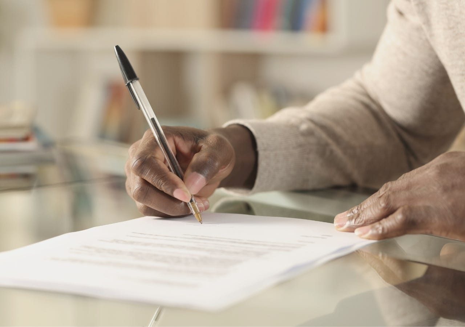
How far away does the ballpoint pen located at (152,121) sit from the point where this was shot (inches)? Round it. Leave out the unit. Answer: 26
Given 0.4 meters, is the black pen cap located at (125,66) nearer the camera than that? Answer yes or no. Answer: no
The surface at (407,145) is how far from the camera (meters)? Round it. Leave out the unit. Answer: 0.87
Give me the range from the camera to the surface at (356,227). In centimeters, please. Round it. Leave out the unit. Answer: 60
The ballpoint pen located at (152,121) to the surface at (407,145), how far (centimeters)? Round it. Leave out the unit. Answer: 32
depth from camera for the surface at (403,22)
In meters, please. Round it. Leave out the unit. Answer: 0.83
